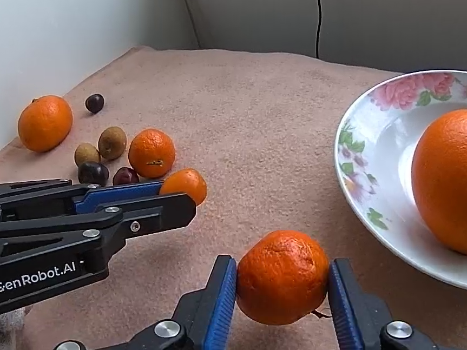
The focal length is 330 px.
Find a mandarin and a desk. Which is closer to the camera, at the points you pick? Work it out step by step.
Mandarin: at (283, 284), depth ≈ 11.2 cm
Desk: at (277, 100), depth ≈ 29.1 cm
Depths: 11.2 < 29.1
Closer to the camera: mandarin
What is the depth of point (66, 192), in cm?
16.2
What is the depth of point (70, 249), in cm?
9.8
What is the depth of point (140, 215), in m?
0.146
